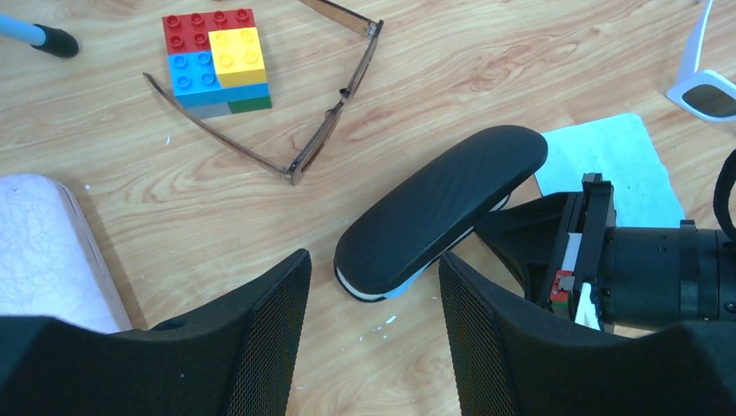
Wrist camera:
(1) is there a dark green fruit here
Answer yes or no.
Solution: No
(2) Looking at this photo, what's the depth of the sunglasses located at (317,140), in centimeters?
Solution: Roughly 26.8 cm.
